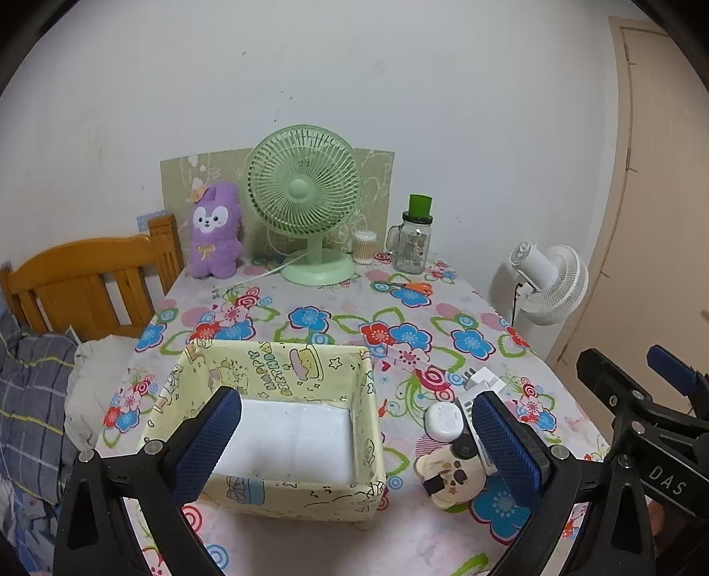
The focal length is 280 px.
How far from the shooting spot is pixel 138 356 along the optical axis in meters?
0.35

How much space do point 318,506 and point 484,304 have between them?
0.53 meters

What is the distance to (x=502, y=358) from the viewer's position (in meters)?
0.41

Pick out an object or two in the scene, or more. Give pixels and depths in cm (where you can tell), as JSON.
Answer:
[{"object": "pale yellow cartoon-print box", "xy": [278, 369], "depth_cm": 28.0}, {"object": "cotton-swab tub", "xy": [366, 247], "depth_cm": 68.0}, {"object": "wooden headboard", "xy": [80, 281]}, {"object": "green fan", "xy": [307, 196], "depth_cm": 45.3}, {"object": "purple plush rabbit", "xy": [215, 237], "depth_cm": 55.5}]

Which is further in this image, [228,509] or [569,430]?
[569,430]

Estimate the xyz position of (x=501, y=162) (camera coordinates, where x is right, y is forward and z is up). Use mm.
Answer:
(449, 710, 397)

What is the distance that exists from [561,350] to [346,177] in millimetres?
1395

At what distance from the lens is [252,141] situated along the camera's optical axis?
1.853ft

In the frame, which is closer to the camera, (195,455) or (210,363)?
(195,455)

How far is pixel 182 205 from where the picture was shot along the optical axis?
0.59 meters

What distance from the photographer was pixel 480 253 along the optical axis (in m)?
0.86

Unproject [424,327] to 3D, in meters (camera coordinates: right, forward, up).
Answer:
(0.125, 0.478, -0.069)

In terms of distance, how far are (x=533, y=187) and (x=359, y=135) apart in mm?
623

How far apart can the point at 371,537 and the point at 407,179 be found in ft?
2.44

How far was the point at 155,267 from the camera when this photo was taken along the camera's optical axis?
62.7 centimetres

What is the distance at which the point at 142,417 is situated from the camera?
0.25 metres

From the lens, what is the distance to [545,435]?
27.0cm

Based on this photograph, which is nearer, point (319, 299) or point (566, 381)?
point (319, 299)
